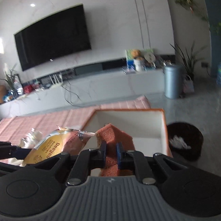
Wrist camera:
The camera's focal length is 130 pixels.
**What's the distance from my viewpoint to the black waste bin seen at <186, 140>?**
about 656 mm

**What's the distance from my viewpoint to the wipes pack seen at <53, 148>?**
about 174 mm

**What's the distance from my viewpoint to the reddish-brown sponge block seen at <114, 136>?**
about 154 mm

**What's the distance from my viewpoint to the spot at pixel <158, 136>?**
about 379 mm

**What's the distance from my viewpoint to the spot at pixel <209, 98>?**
about 1263 mm

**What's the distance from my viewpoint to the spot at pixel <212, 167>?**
about 571 mm

